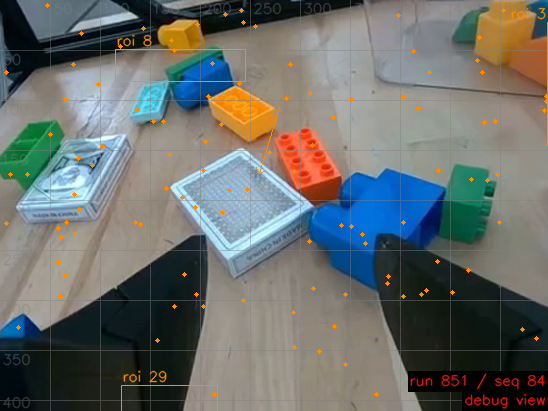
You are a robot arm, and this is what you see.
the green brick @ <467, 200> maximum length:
4.4 centimeters
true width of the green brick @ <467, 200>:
2.4 centimeters
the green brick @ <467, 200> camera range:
22.9 centimeters
